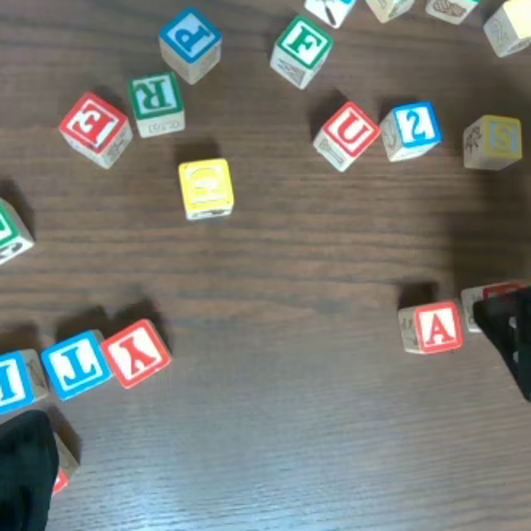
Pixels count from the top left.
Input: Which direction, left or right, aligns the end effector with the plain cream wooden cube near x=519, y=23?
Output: Right
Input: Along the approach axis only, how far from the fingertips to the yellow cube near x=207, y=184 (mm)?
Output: 237 mm
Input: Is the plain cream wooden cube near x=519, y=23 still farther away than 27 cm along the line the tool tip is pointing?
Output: Yes
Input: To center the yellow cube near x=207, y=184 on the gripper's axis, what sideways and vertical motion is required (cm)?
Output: Left 6.0 cm, then down 2.8 cm
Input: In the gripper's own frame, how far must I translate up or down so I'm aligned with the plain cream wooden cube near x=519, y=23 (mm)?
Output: Up 60 mm
